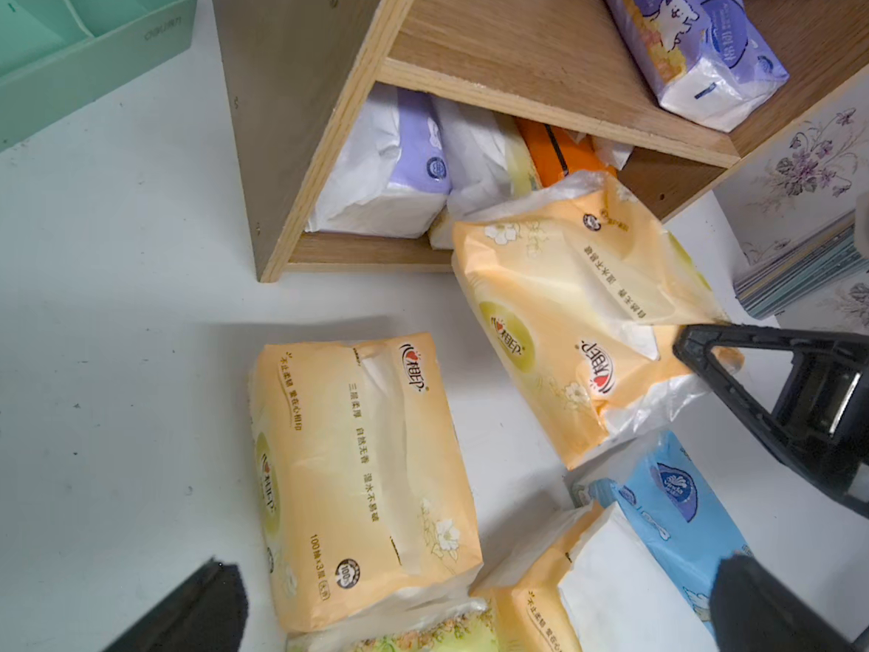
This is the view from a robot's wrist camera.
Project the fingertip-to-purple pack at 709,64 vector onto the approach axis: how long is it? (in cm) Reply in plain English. The along-axis distance from the fingertips to the purple pack at 709,64 works out to 27.1 cm.
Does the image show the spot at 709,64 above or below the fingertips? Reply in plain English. The spot at 709,64 appears above the fingertips in the image.
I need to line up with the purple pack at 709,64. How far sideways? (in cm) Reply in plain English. Measured sideways from the fingers, the position of the purple pack at 709,64 is 14.0 cm right.
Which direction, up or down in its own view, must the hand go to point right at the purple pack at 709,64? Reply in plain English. Pointing the TCP at the purple pack at 709,64 means moving it in the image up.
